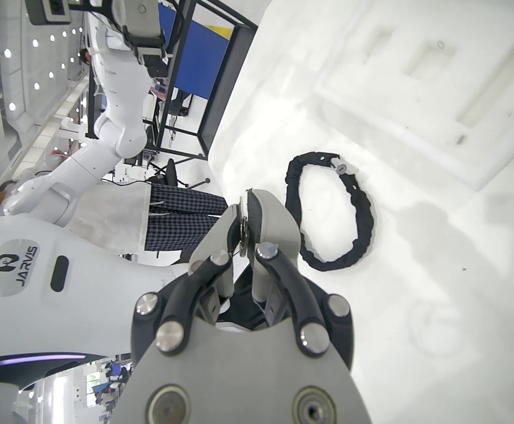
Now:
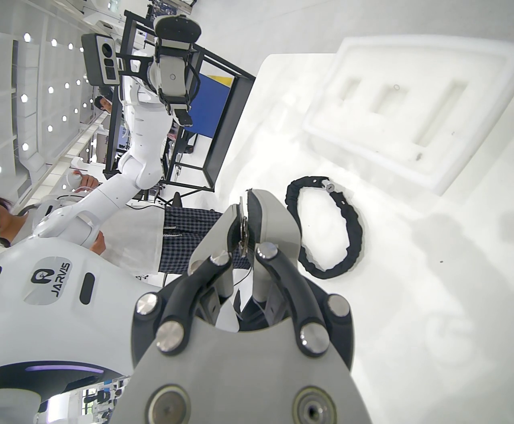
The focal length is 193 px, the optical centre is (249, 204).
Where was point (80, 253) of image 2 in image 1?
[51, 234]
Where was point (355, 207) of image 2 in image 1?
[368, 194]
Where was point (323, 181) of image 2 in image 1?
[332, 160]
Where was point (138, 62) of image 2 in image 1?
out of view
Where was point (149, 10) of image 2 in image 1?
out of view
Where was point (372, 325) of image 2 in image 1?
[371, 325]
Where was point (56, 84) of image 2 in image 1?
[41, 37]
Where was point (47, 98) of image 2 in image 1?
[32, 52]
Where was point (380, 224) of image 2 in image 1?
[397, 217]
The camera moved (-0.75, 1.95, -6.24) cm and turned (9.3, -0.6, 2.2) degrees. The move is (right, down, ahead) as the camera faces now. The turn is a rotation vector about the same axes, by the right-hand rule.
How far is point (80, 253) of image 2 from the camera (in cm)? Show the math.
Match in image 1: (51, 234)
Lens distortion: too large to triangulate
Depth by eye ≈ 39.9 cm
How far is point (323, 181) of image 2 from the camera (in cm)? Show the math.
Match in image 1: (332, 160)
Lens distortion: small
Corrected for the turn = (332, 160) rotated by (-9.3, 0.6, -2.2) degrees = (331, 189)
Disparity in x = 331 - 323 = 8 px, too small to triangulate
Depth by eye ≈ 41.7 cm
